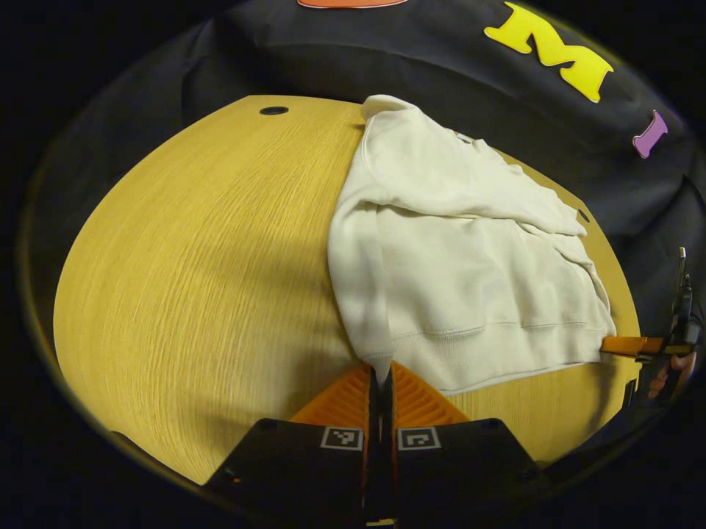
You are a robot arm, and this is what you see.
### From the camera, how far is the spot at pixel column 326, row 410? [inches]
About 3.4 inches

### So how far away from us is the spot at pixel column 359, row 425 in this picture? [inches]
About 3.0 inches

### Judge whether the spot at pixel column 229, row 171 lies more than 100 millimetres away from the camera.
Yes

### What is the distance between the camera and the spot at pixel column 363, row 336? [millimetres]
About 134 millimetres

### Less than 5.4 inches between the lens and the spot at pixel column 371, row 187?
No

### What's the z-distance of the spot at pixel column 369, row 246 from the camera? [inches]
About 6.5 inches

